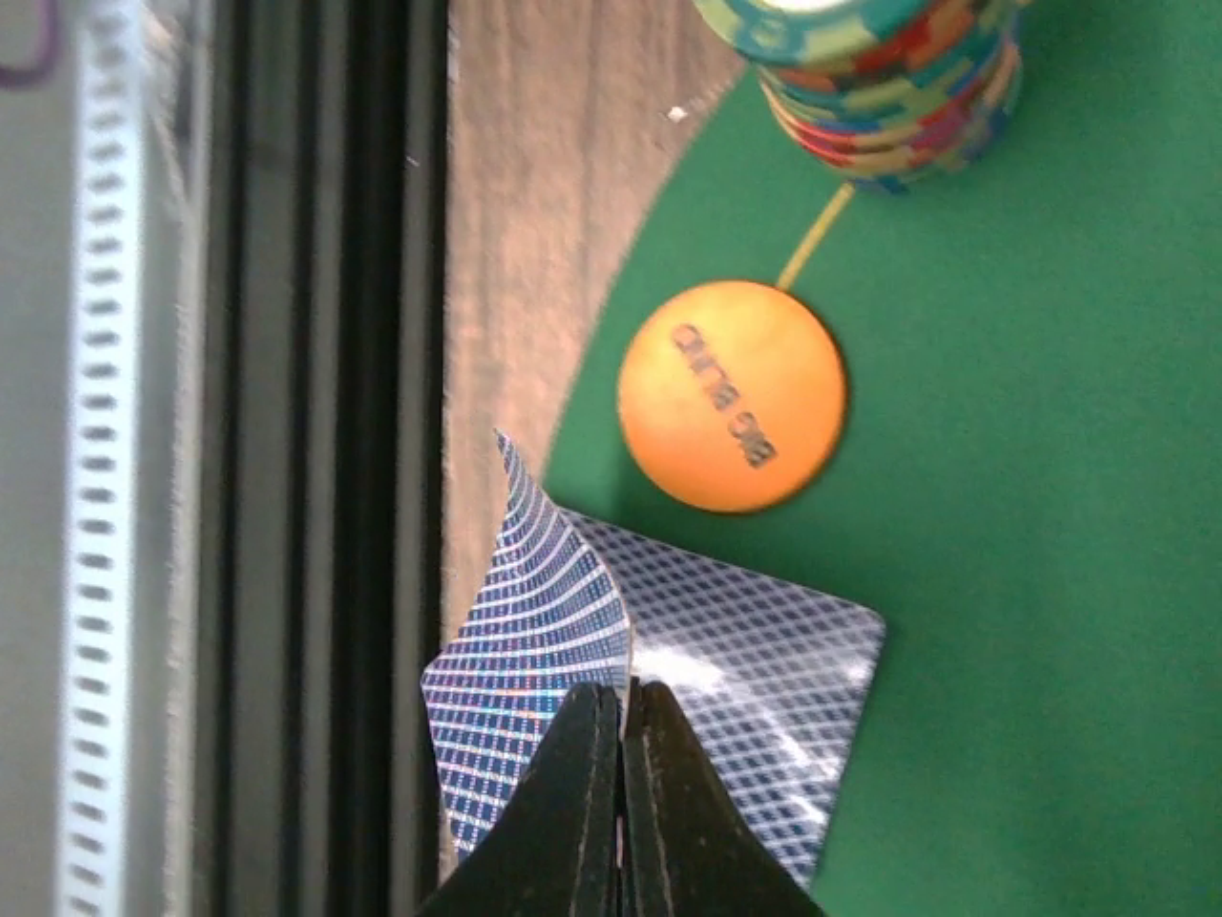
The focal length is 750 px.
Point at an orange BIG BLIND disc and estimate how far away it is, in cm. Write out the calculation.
Pixel: (732, 373)
Edges: (732, 281), (732, 511)
Size in the image = 511 − 281 = 230 px
Physical size ≈ 4.8 cm
Distance = focal length × physical size / size in the image = 750 × 4.8 / 230 = 15.7 cm
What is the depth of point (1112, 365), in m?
0.131
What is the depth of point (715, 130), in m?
0.163
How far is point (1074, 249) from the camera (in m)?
0.134
